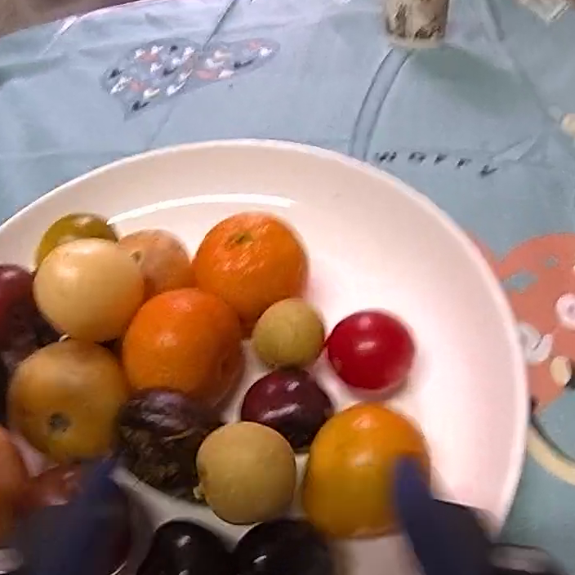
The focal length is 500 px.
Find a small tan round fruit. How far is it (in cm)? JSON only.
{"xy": [89, 288], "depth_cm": 16.3}
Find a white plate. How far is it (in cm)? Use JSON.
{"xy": [379, 243], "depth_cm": 21.4}
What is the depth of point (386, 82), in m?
0.33
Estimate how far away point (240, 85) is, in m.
0.36
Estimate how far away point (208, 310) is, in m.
0.17
